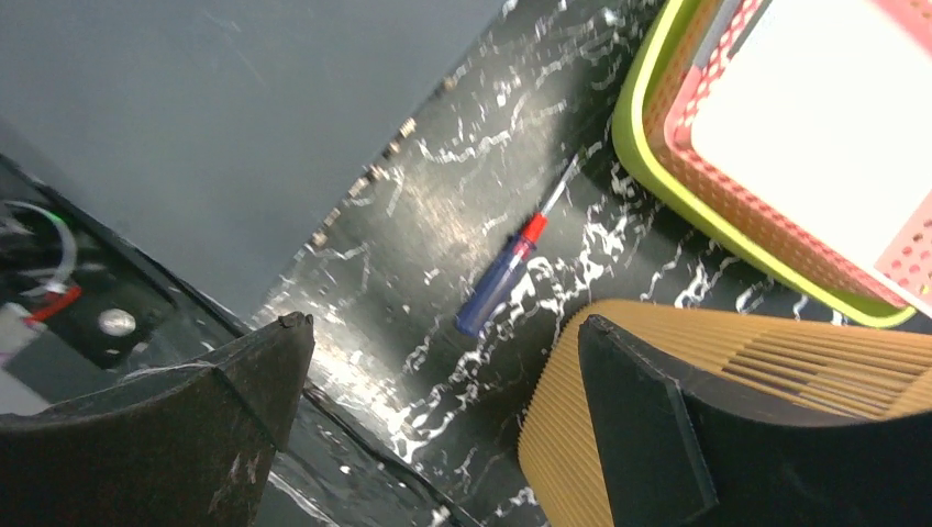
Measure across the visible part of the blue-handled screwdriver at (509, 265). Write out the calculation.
True size ≈ 16.2 cm
Opposite edges: (463, 332), (566, 185)
Size in the image = √((566 − 463)² + (332 − 185)²) = 179 px
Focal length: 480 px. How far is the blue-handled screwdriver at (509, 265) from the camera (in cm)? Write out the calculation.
Depth = focal length × true size / size in the image = 480 × 16.2 / 179 = 43.4 cm
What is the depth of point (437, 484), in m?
0.425
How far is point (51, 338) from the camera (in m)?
0.348
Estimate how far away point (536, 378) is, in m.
0.439
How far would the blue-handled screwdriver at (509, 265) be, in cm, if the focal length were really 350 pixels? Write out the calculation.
Depth = focal length × true size / size in the image = 350 × 16.2 / 179 = 31.7 cm
